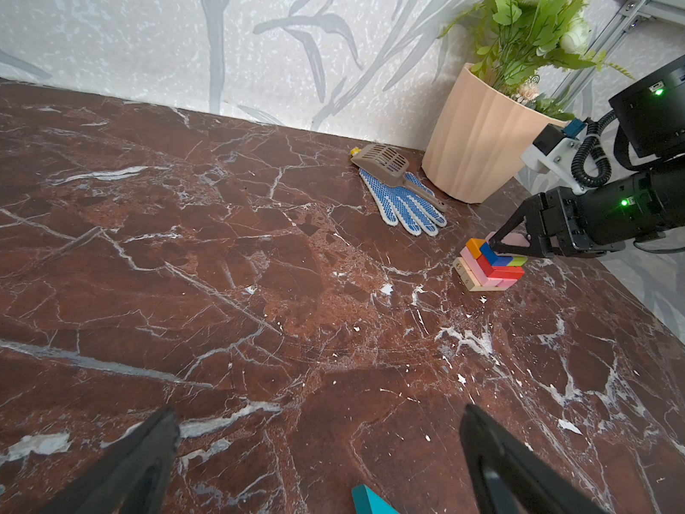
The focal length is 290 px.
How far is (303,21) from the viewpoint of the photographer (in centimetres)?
48.7

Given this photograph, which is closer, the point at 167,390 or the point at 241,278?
the point at 167,390

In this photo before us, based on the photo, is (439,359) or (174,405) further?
(439,359)

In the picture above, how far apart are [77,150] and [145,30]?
0.218m

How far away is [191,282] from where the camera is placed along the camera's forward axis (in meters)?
0.284

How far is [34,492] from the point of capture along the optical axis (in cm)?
16.1

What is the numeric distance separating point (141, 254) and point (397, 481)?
1.024ft

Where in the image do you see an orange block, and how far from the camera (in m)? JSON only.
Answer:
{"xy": [477, 249], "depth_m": 0.438}

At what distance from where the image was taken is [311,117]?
0.605m

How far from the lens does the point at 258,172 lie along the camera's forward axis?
43.8 centimetres

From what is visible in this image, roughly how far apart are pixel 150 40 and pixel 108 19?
5.4 cm

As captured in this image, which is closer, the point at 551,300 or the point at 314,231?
the point at 314,231

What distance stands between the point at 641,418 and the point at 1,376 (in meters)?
0.665

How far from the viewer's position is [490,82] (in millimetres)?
562

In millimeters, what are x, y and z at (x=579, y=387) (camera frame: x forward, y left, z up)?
(394, -299, -155)

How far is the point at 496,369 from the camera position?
0.362m

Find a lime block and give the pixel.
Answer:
(516, 260)

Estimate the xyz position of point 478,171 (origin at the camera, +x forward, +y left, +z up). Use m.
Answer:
(0.548, -0.245, 0.146)

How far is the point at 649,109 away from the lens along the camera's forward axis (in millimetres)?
261
